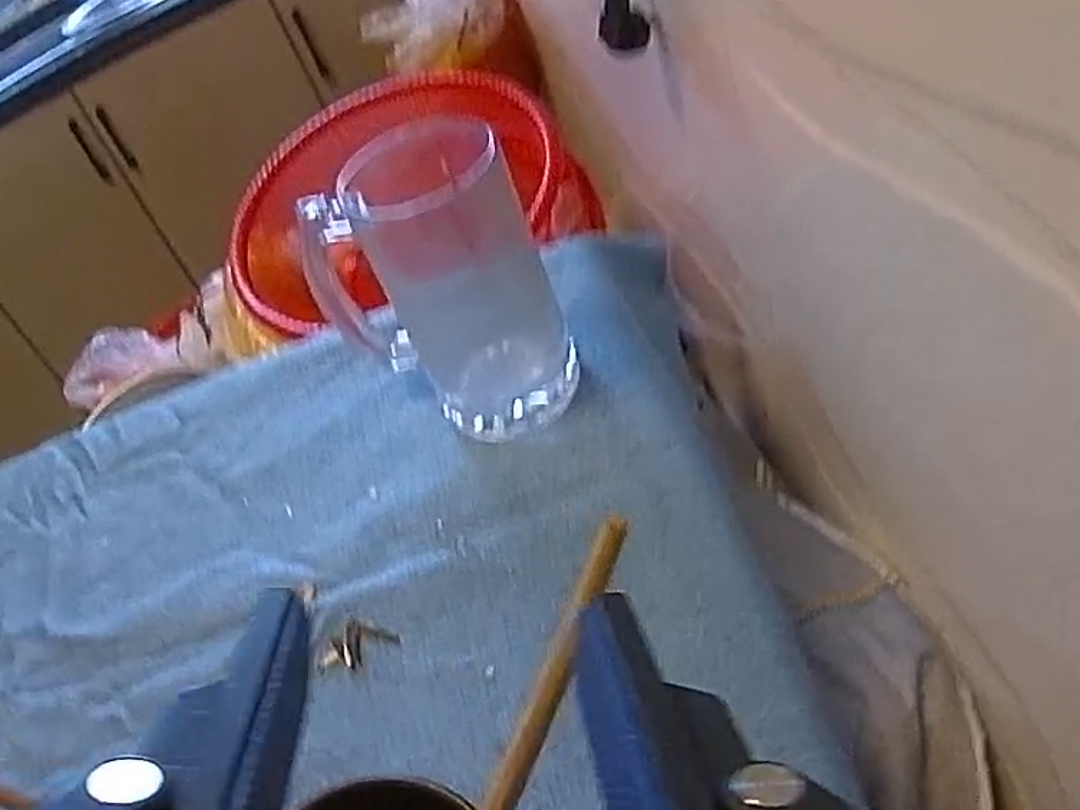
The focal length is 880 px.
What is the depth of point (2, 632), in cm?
49.2
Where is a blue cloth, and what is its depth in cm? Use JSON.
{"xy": [19, 621], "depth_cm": 49.4}
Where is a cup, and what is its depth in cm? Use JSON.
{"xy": [496, 382], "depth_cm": 45.6}
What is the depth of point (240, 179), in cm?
148.6
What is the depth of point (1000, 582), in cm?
34.5
